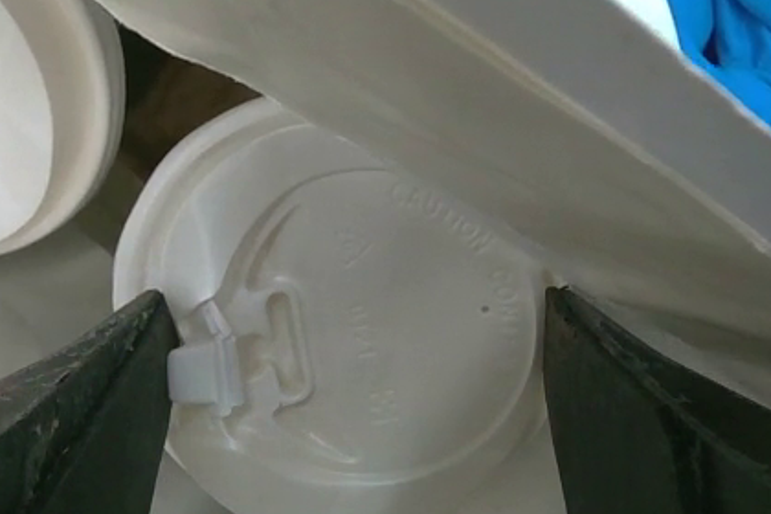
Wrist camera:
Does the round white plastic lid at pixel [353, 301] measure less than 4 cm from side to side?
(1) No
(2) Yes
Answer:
(1)
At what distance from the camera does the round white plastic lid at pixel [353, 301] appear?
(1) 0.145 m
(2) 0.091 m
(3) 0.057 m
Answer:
(1)
